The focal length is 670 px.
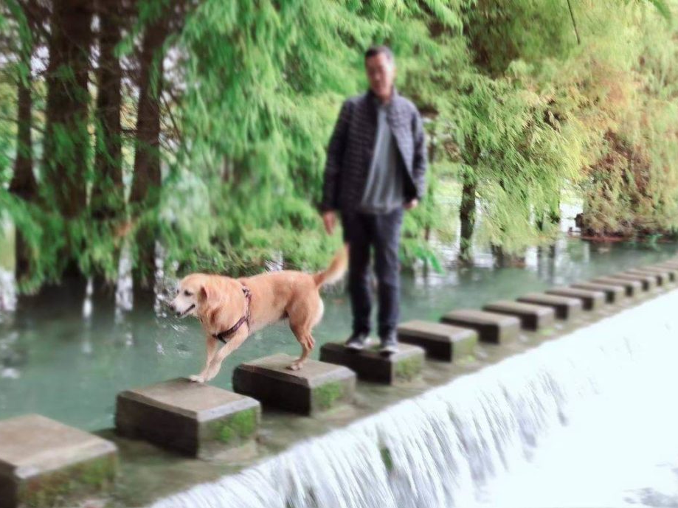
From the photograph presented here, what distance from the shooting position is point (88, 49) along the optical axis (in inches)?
199

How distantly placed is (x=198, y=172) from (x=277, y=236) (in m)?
0.79

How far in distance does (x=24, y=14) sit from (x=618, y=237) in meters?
10.1

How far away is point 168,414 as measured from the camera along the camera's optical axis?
219 cm

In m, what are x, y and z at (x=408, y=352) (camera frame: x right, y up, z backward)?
(0.32, -0.45, -3.07)

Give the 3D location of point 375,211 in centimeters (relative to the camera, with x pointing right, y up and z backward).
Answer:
(14, 16, -256)

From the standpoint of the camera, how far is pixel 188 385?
2.37 metres

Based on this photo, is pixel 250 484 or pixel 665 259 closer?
pixel 250 484

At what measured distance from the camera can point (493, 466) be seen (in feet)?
10.5

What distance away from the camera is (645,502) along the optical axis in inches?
122

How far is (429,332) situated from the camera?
3.49 m

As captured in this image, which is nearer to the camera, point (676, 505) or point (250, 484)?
point (250, 484)

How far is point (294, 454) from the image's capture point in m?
2.30

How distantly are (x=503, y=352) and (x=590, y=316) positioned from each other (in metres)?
1.50

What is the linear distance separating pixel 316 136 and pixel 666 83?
8.51 metres

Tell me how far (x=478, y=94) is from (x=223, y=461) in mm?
5808

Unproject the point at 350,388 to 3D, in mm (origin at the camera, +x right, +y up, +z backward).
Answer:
(48, -551, -2723)

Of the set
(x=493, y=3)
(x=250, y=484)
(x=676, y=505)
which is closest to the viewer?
(x=250, y=484)

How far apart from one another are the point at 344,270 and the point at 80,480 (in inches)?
46.0

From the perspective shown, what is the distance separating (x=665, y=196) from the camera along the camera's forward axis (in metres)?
10.0

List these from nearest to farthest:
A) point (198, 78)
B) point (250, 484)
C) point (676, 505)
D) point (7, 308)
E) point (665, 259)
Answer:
point (250, 484) < point (676, 505) < point (198, 78) < point (7, 308) < point (665, 259)

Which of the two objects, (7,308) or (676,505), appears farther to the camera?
(7,308)

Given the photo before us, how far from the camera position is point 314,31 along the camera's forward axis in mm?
4672
